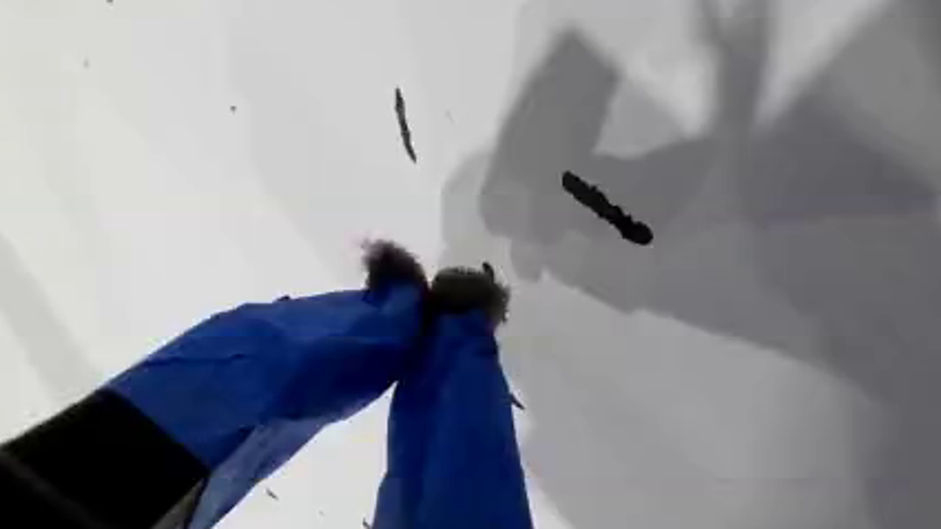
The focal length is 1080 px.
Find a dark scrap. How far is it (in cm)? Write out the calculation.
Pixel: (607, 209)
Edges: (562, 174), (650, 245)
Size in the image = √((650 - 562)² + (245 - 174)²) = 113 px
Physical size ≈ 1.9 cm
Distance from the camera = focal length · physical size / size in the image = 1080 · 1.9 / 113 = 18.2 cm
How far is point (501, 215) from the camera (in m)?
0.19
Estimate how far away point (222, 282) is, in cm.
26.0
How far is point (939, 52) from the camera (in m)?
0.13
